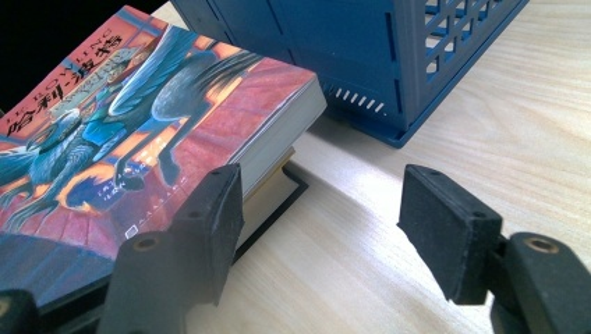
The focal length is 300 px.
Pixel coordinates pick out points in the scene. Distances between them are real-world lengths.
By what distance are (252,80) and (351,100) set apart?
0.253 ft

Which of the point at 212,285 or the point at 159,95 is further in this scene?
the point at 159,95

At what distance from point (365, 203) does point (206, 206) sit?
11.3 centimetres

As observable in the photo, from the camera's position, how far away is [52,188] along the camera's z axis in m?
0.159

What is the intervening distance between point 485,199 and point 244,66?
136 mm

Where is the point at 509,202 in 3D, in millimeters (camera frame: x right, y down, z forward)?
(102, 17, 143)

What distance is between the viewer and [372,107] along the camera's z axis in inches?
7.16

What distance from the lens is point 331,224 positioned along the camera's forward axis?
16.9 centimetres

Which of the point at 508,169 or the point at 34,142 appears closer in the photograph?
the point at 508,169

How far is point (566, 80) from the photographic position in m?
0.170

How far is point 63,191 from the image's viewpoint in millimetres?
154

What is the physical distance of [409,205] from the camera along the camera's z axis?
0.097 meters

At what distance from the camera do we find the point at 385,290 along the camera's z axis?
0.140 m

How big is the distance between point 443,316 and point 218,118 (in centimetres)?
12.9

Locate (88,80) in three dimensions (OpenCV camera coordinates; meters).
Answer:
(-0.153, -0.064, 0.223)

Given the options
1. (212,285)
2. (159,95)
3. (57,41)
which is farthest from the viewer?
(57,41)

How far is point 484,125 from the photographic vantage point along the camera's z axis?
0.171m

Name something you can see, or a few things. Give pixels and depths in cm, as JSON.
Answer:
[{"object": "dark book", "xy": [275, 195], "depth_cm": 19.2}]
